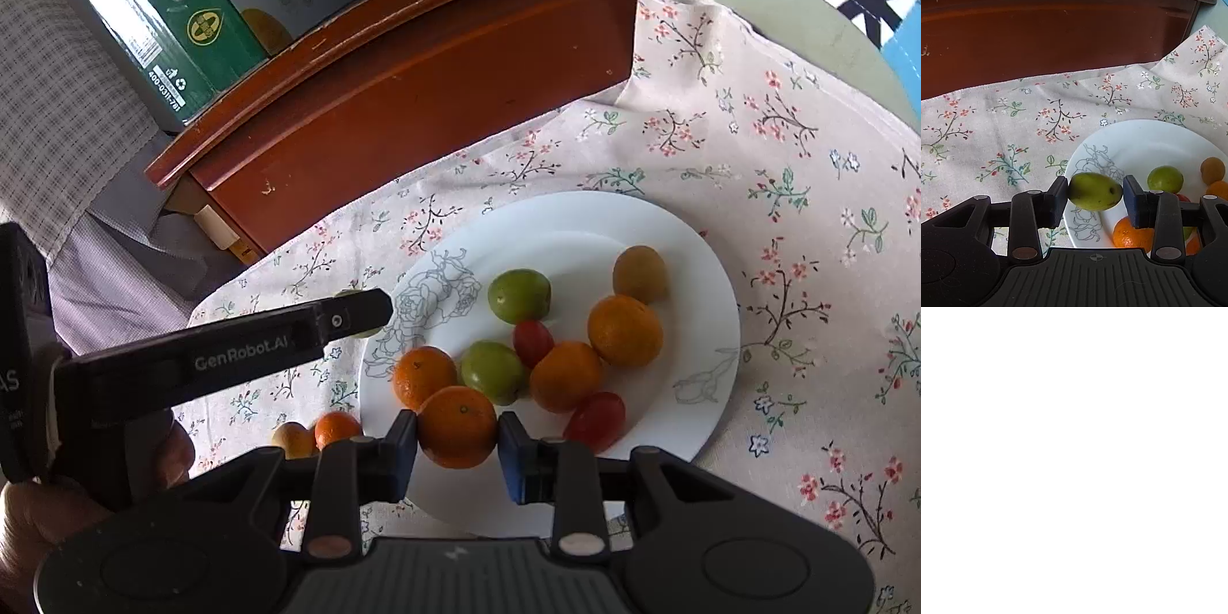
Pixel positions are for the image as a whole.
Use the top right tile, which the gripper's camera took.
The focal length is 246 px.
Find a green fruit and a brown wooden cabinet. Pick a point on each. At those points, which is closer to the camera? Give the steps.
Green fruit: at (1095, 191), depth ≈ 14.4 cm
Brown wooden cabinet: at (1030, 26), depth ≈ 24.6 cm
Depths: 14.4 < 24.6
Closer: green fruit
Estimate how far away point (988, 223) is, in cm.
8.6
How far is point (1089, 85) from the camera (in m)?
0.328
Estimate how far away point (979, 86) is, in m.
0.264
